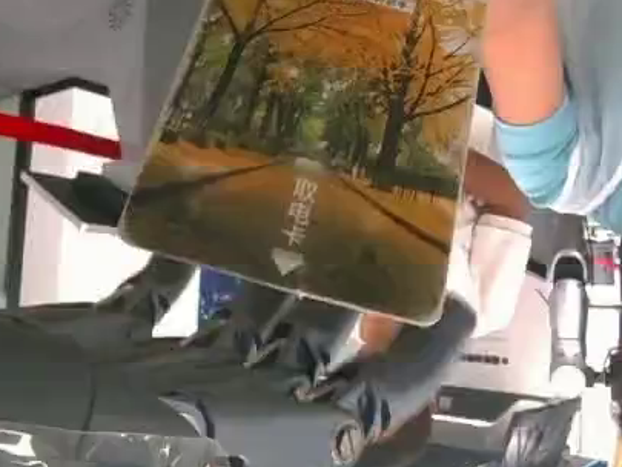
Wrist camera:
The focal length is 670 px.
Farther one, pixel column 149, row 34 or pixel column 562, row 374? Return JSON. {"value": "pixel column 562, row 374"}
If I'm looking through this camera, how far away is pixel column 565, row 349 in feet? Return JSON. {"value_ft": 6.1}
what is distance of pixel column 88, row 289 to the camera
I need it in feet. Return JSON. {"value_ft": 12.5}
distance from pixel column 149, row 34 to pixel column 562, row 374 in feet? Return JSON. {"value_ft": 4.6}
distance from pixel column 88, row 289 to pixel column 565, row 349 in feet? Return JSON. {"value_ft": 9.1}
